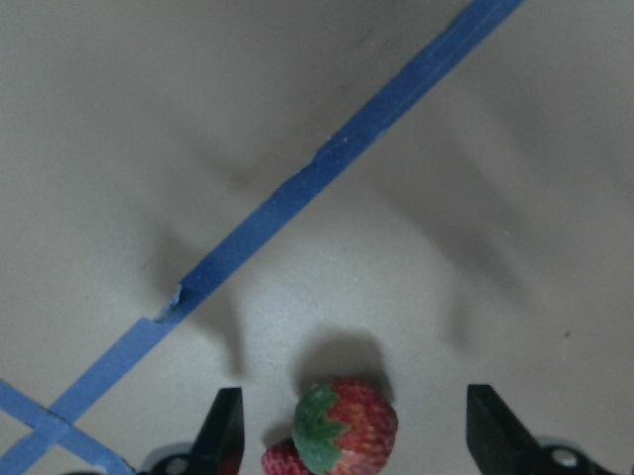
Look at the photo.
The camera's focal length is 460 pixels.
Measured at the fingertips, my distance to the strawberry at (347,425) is 0.021 m.
